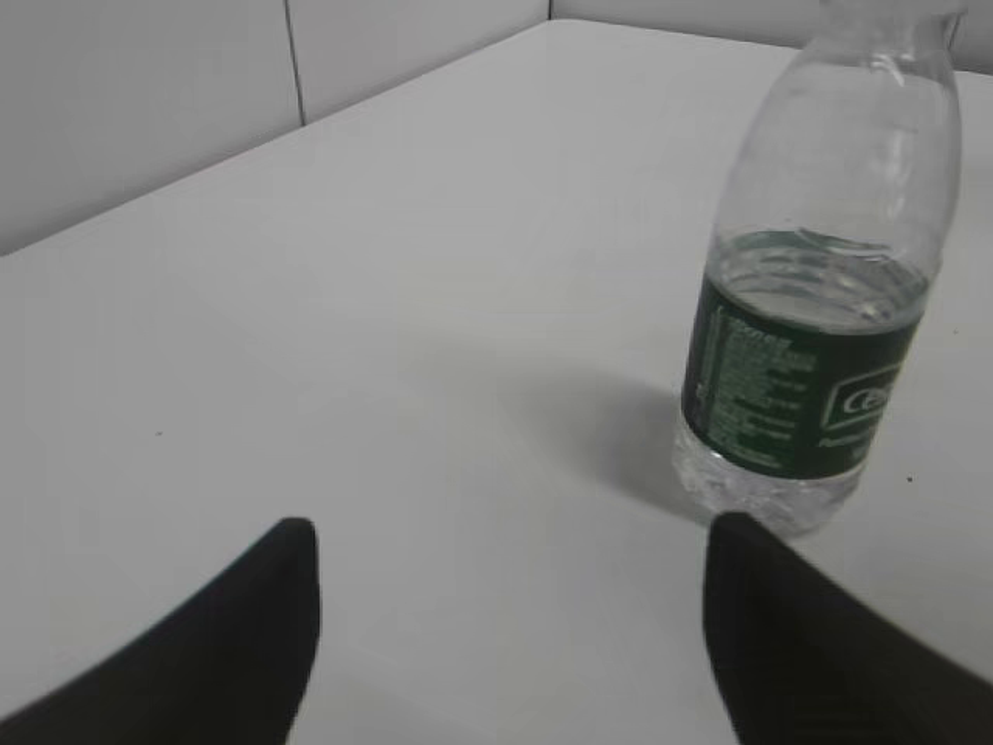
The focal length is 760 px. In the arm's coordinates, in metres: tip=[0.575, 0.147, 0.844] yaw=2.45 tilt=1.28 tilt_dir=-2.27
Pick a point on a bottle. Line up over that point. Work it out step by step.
Bottle: pixel (840, 200)
Going straight down, the gripper lands: below the image
Error right in the image ≈ 0.085 m
Error up in the image ≈ 0.107 m
Image right, in the arm's axes = (cos(yaw), sin(yaw)) = (cos(2.45), sin(2.45)) = (-0.770, 0.638)
Image up, in the arm's axes = (-sin(yaw), cos(yaw)) = (-0.638, -0.770)
Move = error right × image right + error up × image up = 0.085 × (-0.770, 0.638) + 0.107 × (-0.638, -0.770) = (-0.134, -0.028) m
Goal = tip + move = (0.575, 0.147) + (-0.134, -0.028) = (0.441, 0.119) m
Distance to move = √((-0.134)² + (-0.028)²) = 0.137 m
Already lined up (within 0.02 m)? 0.137 ≥ 0.02, so no
